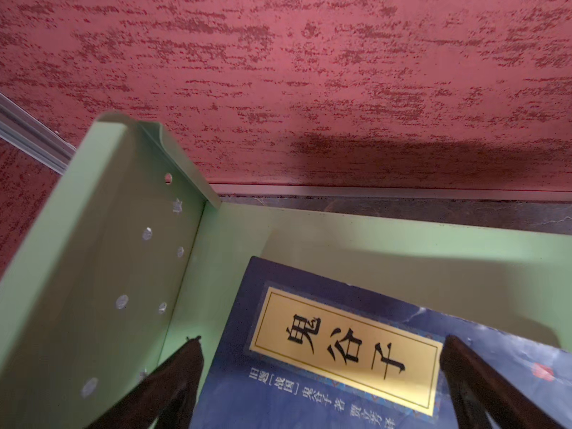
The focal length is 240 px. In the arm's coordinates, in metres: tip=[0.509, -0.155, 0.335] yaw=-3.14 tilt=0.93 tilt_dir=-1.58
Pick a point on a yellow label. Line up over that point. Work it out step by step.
Yellow label: pixel (337, 344)
Where the gripper would land: (321, 347)
Gap right in the picture ≈ 0.008 m
Gap up in the picture ≈ 0.001 m
Picture right, in the arm's axes = (cos(yaw), sin(yaw)) = (cos(-3.14), sin(-3.14)) = (-1.000, -0.002)
Picture up, in the arm's axes = (-sin(yaw), cos(yaw)) = (0.002, -1.000)
Move = gap right * picture right + gap up * picture up = 0.008 * (-1.000, -0.002) + 0.001 * (0.002, -1.000) = (-0.008, -0.001) m
New position = tip + move = (0.509, -0.155) + (-0.008, -0.001) = (0.501, -0.156) m
Distance to move = sqrt((-0.008)^2 + (-0.001)^2) = 0.008 m
Lined up already (within 0.02 m)? 0.008 < 0.02, so yes
